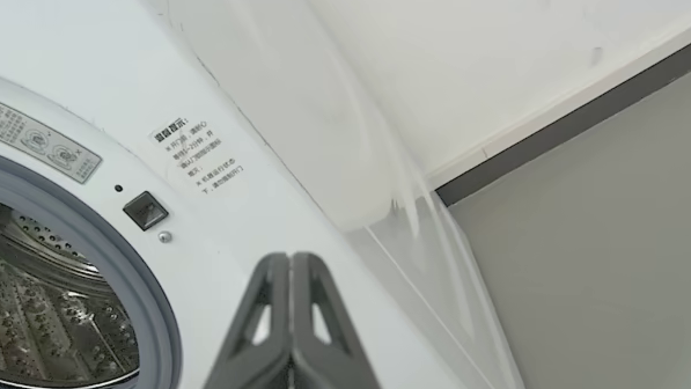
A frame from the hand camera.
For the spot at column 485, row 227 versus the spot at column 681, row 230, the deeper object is the spot at column 485, row 227.
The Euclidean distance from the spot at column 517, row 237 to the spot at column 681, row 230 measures 223 mm.
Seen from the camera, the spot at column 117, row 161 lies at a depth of 345 mm.
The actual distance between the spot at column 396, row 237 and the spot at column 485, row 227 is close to 514 mm.
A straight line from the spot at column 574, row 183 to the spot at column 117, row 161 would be 762 mm long.
